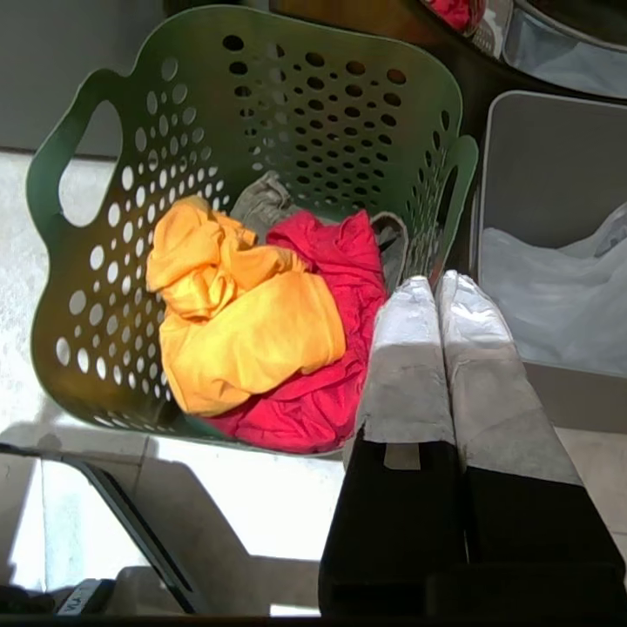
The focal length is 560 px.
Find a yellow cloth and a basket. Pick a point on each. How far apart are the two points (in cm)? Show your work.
Yellow cloth: at (250, 329), depth ≈ 53.9 cm
Basket: at (258, 92), depth ≈ 58.1 cm
Difference in the image plane ≈ 24.5 cm
Depth difference = 58.1 - 53.9 = 4.2 cm
Straight-line distance = sqrt(difference in the image plane^2 + depth difference^2) = sqrt(24.5^2 + 4.2^2) = 24.9 cm
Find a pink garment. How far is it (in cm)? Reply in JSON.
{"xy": [296, 419], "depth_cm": 57.6}
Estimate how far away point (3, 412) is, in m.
0.65
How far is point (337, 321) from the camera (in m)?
0.57
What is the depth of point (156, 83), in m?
0.50
